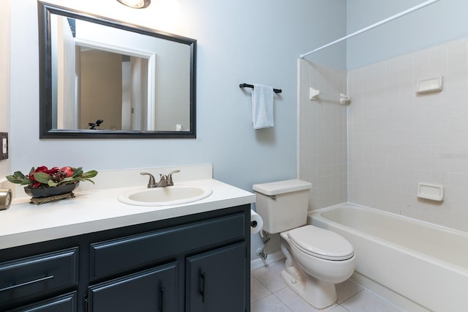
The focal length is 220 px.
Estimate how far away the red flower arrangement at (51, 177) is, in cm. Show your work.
Edges: (6, 178), (97, 174)
Actual size ~ 39.8 cm
Size in pixels = sqrt((97 - 6)**2 + (178 - 174)**2) = 91 px
Distance = focal length * actual size / size in pixels = 220 * 39.8 / 91 = 96.2 cm
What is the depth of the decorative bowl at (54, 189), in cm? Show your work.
Edges: (24, 190), (77, 186)
Actual size ~ 22.7 cm
Size in pixels = sqrt((77 - 24)**2 + (190 - 186)**2) = 53 px
Distance = focal length * actual size / size in pixels = 220 * 22.7 / 53 = 94.2 cm
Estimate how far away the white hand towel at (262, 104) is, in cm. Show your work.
Edges: (262, 84), (262, 128)
Actual size ~ 33.9 cm
Size in pixels = 128 - 84 = 44 px
Distance = focal length * actual size / size in pixels = 220 * 33.9 / 44 = 169.5 cm
